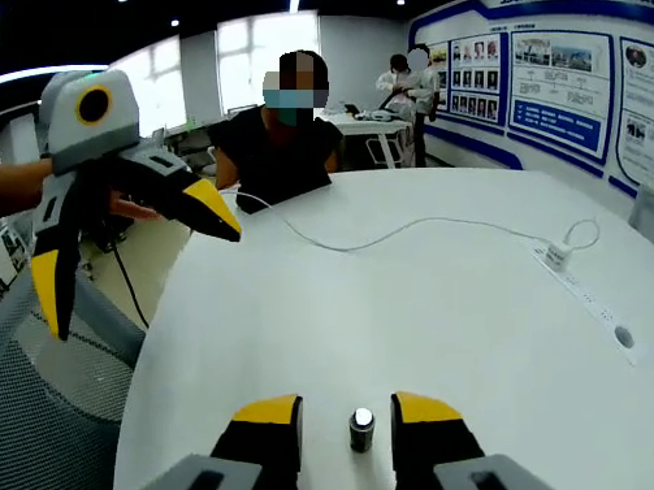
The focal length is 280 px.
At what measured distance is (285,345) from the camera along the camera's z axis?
0.849 ft

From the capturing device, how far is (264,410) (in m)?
0.087

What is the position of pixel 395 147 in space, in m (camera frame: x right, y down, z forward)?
(0.600, -0.882, 2.293)

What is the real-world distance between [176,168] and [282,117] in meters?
0.420

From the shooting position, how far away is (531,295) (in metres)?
0.278

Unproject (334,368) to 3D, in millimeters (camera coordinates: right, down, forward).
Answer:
(6, 111, 230)

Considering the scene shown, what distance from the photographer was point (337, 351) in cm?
24.7

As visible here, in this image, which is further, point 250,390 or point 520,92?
point 520,92

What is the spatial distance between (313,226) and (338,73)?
4.334 metres

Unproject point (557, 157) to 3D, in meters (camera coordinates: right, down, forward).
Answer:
(1.906, -0.797, 1.622)

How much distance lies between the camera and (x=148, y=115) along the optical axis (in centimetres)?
360.0

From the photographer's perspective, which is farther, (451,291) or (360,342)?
(451,291)

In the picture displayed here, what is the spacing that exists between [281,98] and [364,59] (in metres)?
4.306

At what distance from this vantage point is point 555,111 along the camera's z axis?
1.477 meters

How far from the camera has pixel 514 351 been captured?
215 millimetres

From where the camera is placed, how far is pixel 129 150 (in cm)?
15.8

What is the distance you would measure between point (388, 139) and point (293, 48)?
9.376ft

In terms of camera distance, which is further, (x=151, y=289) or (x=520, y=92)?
(x=520, y=92)

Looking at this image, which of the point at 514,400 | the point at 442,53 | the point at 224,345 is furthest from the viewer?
the point at 442,53

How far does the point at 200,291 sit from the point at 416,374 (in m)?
0.286

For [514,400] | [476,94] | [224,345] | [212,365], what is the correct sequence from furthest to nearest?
[476,94]
[224,345]
[212,365]
[514,400]

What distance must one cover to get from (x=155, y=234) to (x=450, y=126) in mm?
3790

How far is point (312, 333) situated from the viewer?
26.9cm
